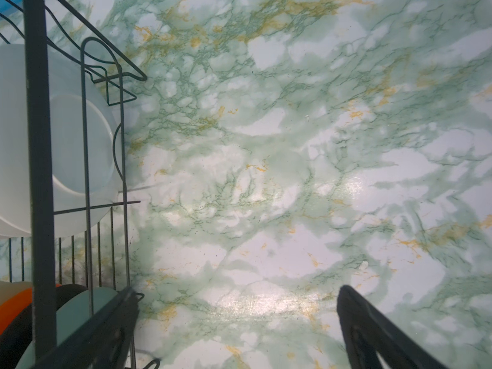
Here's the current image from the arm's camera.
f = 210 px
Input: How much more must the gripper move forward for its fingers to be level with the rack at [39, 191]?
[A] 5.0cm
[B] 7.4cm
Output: [A]
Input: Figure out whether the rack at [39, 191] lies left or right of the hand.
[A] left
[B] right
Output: [A]
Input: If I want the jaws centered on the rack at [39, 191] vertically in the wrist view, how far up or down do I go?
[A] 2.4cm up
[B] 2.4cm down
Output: [A]
